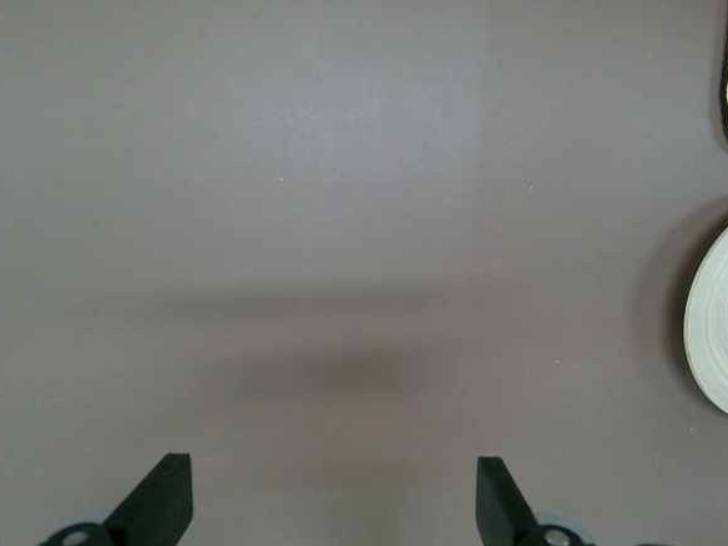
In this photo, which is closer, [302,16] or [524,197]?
[302,16]

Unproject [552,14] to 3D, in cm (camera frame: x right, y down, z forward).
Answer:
(20.3, -27.8, 52.1)

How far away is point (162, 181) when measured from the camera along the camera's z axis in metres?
0.52

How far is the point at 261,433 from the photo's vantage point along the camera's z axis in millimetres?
574

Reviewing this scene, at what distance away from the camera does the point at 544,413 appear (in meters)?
0.59

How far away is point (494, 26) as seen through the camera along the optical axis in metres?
0.52

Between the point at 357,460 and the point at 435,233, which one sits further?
the point at 357,460

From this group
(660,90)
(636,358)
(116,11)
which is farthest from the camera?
(636,358)

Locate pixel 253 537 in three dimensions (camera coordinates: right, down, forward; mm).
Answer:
(-138, 333, 596)

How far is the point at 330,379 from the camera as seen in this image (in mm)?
568

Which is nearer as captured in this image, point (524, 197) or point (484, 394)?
point (524, 197)

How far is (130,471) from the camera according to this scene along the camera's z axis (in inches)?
22.54

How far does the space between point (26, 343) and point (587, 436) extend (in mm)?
680

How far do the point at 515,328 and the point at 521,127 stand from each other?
9.07 inches

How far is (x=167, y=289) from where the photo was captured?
54.1 cm

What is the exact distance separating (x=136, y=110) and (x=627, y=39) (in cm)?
53.6

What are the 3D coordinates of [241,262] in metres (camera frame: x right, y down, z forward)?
(-0.137, -0.012, 0.541)

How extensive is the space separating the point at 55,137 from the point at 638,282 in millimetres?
676

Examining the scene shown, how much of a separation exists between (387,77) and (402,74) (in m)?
0.02

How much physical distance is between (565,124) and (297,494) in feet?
1.77

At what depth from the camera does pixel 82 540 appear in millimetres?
102

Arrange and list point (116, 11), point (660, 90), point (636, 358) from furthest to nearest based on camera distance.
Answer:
point (636, 358) > point (660, 90) > point (116, 11)

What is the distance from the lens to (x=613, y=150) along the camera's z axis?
54.8 centimetres
